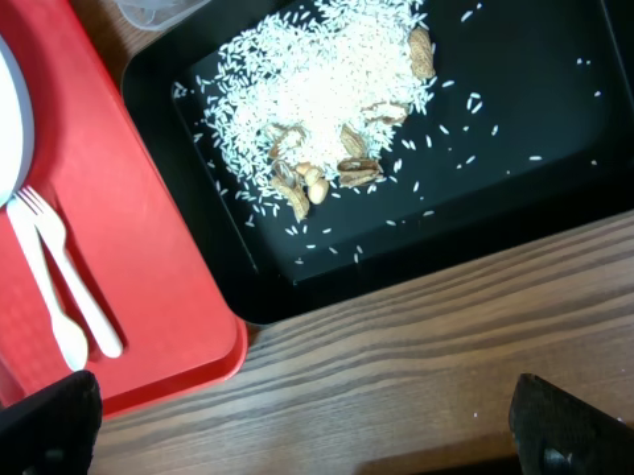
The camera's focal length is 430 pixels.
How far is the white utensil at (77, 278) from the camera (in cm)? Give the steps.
Real span ≈ 16.0 cm
Edges: (27, 186), (119, 355)
Span in pixels = √((119 − 27)² + (355 − 186)²) = 192 px
Distance = focal length × real span ÷ span in pixels = 430 × 16.0 ÷ 192 = 35.8 cm
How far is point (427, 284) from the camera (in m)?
0.287
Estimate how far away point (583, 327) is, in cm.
26.8
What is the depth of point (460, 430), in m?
0.312
